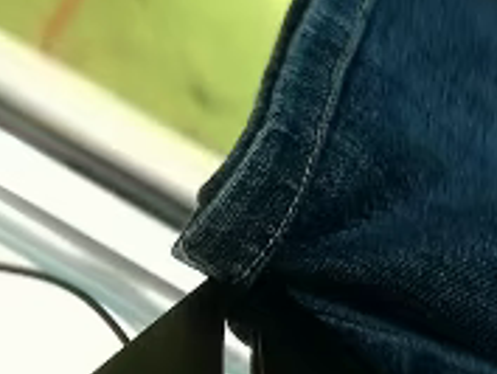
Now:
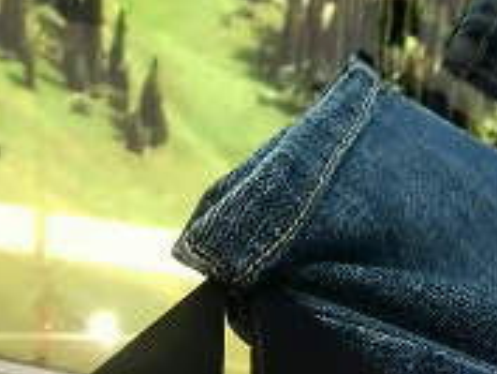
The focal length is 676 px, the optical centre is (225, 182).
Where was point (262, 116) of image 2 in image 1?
out of view
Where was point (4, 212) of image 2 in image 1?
out of view
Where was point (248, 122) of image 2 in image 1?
out of view
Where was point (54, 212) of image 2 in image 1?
out of view
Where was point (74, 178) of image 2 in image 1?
out of view
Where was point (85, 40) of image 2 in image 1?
out of view
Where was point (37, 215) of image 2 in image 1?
out of view
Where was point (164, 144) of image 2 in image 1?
out of view
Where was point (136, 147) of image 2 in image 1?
out of view
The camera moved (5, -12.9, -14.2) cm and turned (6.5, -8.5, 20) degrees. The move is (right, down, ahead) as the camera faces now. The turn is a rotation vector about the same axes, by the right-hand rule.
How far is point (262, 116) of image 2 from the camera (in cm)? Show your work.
Same point in image 1: out of view, so can't triangulate
Depth by eye ≈ 40.5 cm
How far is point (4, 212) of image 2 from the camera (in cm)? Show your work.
Same point in image 1: out of view, so can't triangulate
Depth by eye ≈ 47.8 cm
